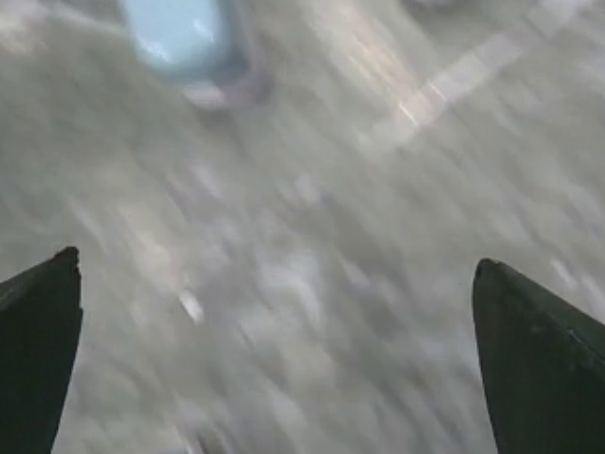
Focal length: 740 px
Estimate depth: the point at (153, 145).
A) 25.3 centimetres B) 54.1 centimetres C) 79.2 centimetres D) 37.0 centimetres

A

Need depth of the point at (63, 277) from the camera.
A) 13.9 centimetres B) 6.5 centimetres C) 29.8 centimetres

A

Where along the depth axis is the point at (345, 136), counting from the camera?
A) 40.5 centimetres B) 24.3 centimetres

B

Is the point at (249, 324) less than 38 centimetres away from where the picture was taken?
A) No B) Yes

B

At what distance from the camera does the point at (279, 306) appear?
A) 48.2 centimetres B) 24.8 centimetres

B

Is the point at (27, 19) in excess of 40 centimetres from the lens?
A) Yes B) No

B

